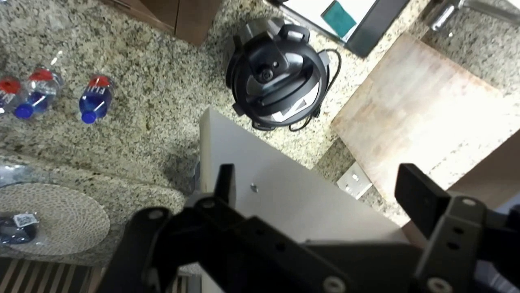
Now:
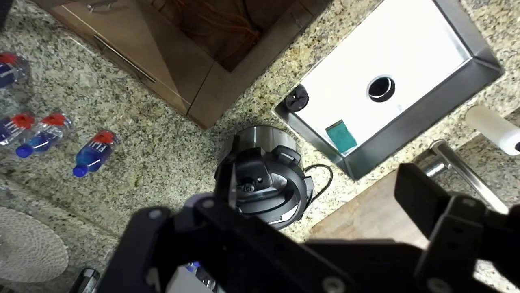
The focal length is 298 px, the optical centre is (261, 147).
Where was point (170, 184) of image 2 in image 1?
[181, 117]
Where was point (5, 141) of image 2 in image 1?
[1, 109]
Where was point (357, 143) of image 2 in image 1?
[356, 21]
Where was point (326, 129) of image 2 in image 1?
[322, 15]
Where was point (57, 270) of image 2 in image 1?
[102, 232]
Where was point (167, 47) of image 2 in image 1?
out of view
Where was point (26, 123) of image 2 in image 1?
[14, 89]
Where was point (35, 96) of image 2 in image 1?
[10, 57]
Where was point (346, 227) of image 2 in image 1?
[366, 107]
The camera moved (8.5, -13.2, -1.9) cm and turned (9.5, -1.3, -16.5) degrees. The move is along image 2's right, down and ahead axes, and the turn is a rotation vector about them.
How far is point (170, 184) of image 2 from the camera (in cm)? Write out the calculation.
Same point in image 1: (181, 117)
Lens distortion: small
Without the rotation = (181, 117) rotated by (-9.5, 1.3, 16.5) degrees = (193, 146)
Disparity in y = 146 − 184 = -38 px
Pixels from centre = 146 − 147 = -1 px
Depth = (focal length × move down − pixels from centre × move ahead) / disparity = (298 × (-13.2) − (-1) × (-1.9)) / (-38) = (-3933.6 − 1.9) / (-38) = -3935.5 / (-38) = 103.6 cm
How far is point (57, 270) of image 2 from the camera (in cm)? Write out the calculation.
Same point in image 1: (102, 232)
Lens distortion: small
Without the rotation = (102, 232) rotated by (-9.5, 1.3, 16.5) degrees = (78, 235)
Disparity in y = 235 − 270 = -35 px
Pixels from centre = 235 − 147 = 88 px
Depth = (focal length × move down − pixels from centre × move ahead) / disparity = (298 × (-13.2) − 88 × (-1.9)) / (-35) = (-3933.6 − (-167.2)) / (-35) = -3766.4 / (-35) = 107.6 cm
